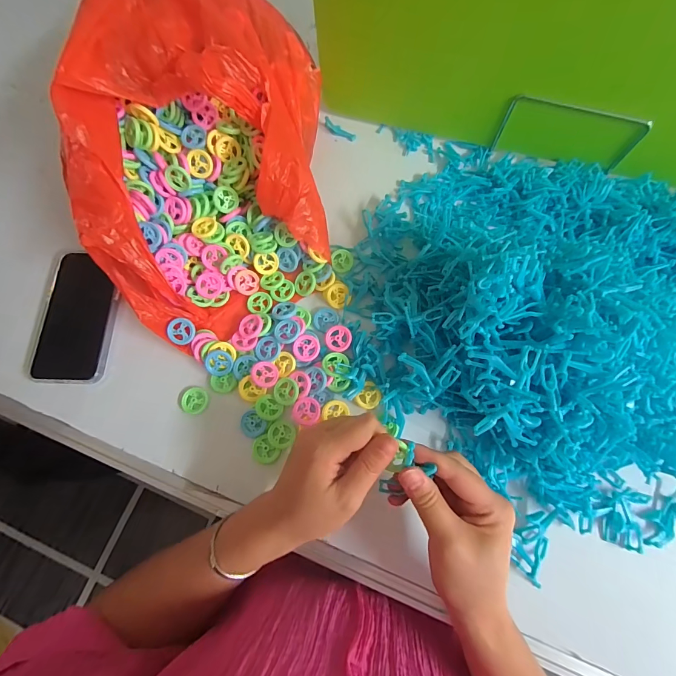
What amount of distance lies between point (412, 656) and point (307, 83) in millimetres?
598

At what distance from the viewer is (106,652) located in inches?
10.06

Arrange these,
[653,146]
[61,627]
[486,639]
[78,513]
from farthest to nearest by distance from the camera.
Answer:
[78,513]
[653,146]
[61,627]
[486,639]

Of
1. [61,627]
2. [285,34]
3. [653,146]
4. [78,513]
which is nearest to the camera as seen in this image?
[61,627]

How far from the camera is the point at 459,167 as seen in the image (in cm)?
45.2

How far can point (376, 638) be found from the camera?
279mm

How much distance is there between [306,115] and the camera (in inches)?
16.50

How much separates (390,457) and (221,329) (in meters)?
0.25

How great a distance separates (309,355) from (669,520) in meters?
0.38

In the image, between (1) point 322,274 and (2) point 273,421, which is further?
(1) point 322,274

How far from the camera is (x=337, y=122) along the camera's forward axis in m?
0.48

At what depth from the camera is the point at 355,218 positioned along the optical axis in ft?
1.46

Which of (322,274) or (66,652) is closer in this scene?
(66,652)

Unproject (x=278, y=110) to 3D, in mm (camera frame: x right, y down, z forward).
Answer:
(-64, -245, 367)

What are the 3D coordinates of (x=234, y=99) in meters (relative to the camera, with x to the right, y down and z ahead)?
(-0.103, -0.236, 0.337)

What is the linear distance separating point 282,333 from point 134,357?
18.7cm

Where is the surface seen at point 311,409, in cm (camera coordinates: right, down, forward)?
(-2.8, 7.7, 36.4)

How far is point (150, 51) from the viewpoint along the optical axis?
0.34 metres

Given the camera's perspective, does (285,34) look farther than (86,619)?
Yes

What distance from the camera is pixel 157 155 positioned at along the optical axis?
37.7 centimetres

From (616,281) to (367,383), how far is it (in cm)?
24.9

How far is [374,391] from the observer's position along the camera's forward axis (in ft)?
1.22

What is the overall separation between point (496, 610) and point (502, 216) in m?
0.40
